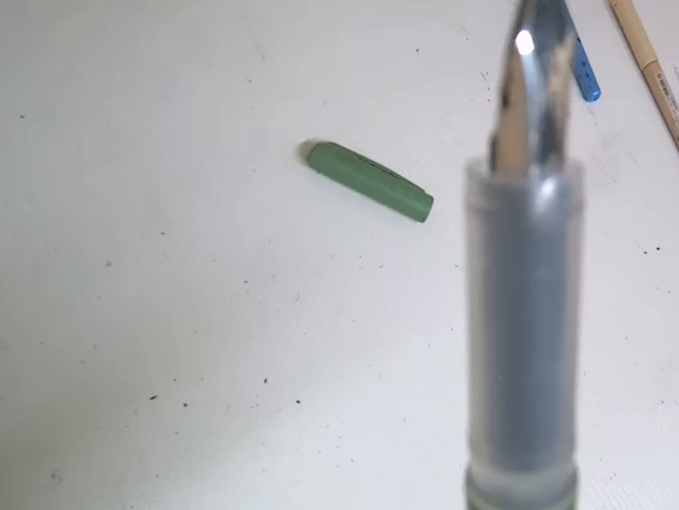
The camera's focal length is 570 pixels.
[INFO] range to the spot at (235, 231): 26.1 cm
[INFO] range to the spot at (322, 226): 27.0 cm
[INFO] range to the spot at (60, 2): 28.3 cm
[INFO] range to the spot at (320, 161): 27.4 cm
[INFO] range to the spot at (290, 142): 28.2 cm
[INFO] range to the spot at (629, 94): 34.9 cm
